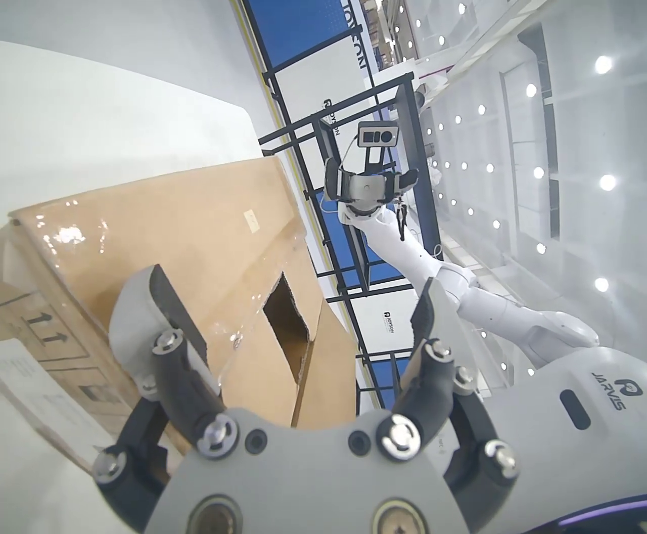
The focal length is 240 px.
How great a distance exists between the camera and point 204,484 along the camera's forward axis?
1.91 inches

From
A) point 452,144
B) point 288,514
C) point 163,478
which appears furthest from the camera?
point 452,144

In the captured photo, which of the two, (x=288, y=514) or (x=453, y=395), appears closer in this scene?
(x=288, y=514)

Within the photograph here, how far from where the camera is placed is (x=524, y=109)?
3.548 m

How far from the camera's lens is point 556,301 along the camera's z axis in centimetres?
363.0

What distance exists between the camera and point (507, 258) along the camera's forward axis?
4.390 meters

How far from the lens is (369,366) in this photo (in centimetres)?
384.1

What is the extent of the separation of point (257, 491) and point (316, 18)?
345.1 centimetres

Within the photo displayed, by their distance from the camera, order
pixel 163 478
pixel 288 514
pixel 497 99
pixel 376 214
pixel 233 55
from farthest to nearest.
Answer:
pixel 497 99 > pixel 233 55 > pixel 376 214 > pixel 163 478 > pixel 288 514

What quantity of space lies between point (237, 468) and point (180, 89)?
1.735 ft

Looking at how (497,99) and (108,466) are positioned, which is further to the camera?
(497,99)

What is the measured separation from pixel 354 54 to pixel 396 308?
9.996ft

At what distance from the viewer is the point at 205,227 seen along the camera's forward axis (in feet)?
0.529

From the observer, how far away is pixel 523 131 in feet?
12.008

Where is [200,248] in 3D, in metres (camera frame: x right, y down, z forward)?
(-0.069, -0.014, 0.153)

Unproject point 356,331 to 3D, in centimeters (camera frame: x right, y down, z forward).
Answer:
(71.6, 91.7, 369.0)

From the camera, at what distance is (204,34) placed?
1.683m

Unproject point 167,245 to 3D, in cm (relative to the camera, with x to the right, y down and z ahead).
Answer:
(-7.6, -1.4, 12.9)

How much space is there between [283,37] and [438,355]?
11.368 feet

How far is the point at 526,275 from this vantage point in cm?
409.8

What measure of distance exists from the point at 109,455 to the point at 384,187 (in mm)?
405

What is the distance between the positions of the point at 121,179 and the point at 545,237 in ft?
18.950

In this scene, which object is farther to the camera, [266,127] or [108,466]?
[266,127]
